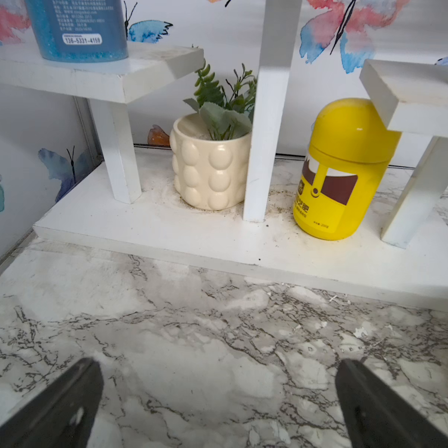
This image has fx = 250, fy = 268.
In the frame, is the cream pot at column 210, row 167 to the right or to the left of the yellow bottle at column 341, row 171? Left
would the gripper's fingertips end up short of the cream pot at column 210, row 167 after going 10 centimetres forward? Yes
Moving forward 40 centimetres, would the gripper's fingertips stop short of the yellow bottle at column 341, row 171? No
